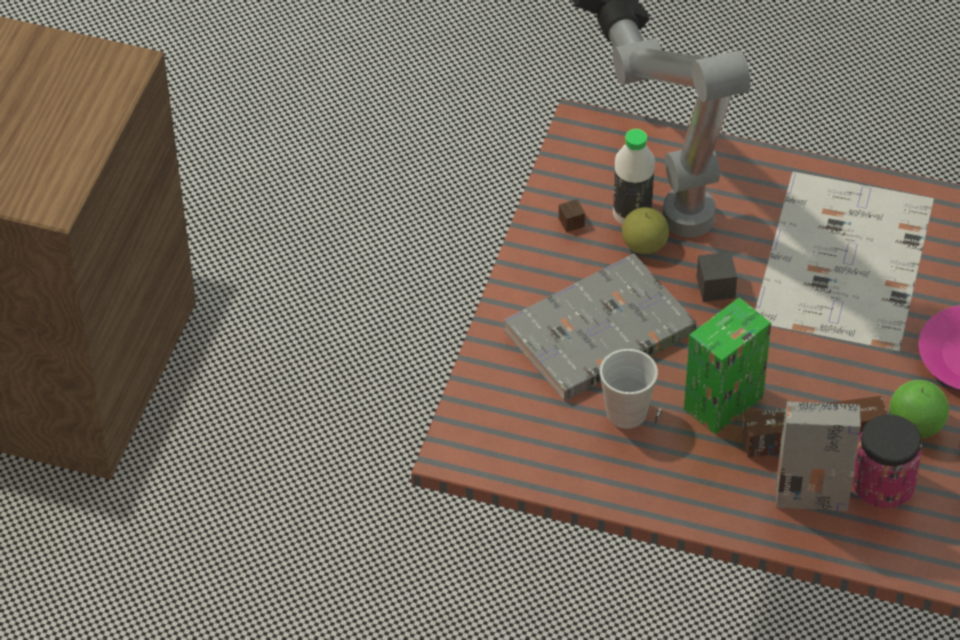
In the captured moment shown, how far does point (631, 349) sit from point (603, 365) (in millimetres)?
47

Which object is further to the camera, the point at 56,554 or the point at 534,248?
the point at 56,554

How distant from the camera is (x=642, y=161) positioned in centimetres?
411.8

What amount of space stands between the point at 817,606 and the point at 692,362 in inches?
41.41

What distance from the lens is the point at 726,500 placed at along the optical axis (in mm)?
3897

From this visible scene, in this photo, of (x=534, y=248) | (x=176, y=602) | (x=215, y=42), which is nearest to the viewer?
(x=534, y=248)

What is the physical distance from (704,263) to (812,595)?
947 mm

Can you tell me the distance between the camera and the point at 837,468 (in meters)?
3.812

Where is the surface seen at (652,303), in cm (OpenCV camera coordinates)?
(24.3, -2.3, 408.7)

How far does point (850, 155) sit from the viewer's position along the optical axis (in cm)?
548.1

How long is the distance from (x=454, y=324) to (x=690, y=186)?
1173 mm

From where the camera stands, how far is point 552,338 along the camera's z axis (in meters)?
4.048

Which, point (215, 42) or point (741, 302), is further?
point (215, 42)

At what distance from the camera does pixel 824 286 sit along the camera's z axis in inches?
162.82

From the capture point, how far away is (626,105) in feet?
18.267

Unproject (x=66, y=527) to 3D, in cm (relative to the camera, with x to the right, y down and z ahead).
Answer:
(-70.5, 35.4, 494.2)

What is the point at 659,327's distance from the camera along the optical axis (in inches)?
159.81
